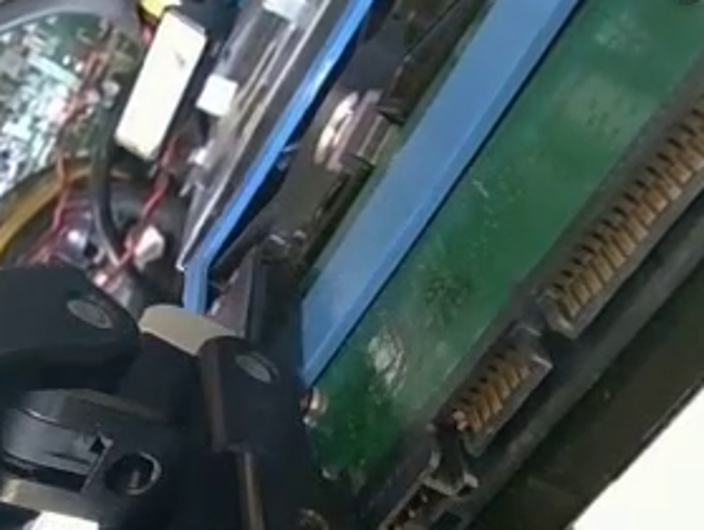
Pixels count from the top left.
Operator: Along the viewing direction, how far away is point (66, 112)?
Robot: About 0.345m.
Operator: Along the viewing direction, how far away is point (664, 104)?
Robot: About 0.098m.
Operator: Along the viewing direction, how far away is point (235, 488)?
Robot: About 0.090m.
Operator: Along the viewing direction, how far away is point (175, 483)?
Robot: About 0.105m.
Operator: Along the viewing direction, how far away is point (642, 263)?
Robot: About 0.099m.
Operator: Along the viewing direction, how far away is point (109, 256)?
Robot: About 0.300m.
